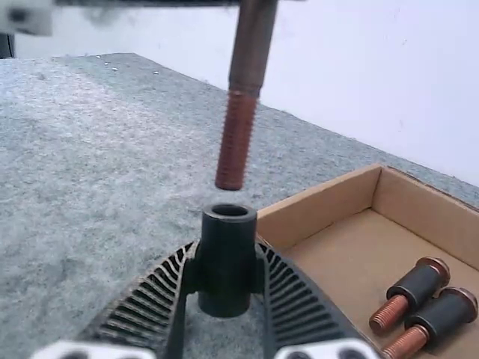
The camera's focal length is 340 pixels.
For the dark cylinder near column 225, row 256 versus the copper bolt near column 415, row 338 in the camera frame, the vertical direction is up.
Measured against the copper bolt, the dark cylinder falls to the left in the image.
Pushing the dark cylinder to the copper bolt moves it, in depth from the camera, farther
